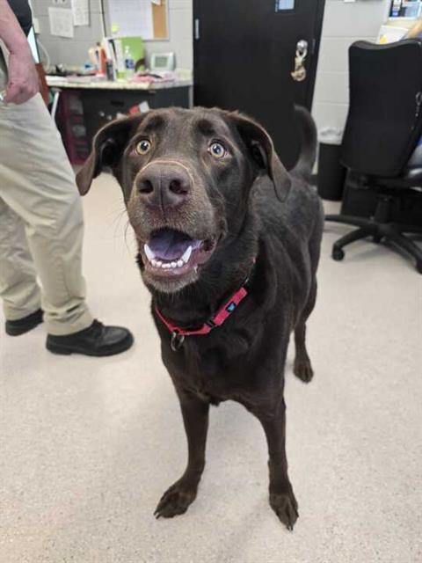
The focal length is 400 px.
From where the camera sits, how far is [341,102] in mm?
3244

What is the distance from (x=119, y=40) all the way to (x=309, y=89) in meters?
1.85

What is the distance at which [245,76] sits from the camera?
11.7 ft

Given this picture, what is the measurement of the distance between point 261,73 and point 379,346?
2744mm

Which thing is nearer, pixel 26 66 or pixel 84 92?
pixel 26 66

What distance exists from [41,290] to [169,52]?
10.00 ft

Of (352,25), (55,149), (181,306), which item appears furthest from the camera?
(352,25)

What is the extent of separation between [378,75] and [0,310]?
2.23m

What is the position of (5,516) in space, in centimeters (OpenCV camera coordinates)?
(-55, 63, 108)

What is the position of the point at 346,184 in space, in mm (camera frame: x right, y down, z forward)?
(944, -675, 2803)

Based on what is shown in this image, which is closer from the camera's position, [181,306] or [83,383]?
[181,306]

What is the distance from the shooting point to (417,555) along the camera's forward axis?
979 mm

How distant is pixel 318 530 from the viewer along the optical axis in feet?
3.39

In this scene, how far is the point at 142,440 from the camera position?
1291mm

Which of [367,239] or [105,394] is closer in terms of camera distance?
[105,394]

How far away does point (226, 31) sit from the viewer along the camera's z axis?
3.50m

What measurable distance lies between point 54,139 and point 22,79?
22cm

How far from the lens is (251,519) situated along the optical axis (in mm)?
1066

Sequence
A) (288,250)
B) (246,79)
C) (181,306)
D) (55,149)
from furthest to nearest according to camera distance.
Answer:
(246,79) → (55,149) → (288,250) → (181,306)

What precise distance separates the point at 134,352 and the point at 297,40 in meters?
2.86

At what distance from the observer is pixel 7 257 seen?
159cm

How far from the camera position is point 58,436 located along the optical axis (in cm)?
131

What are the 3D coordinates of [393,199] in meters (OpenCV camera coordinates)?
(1.10, -0.50, 2.43)
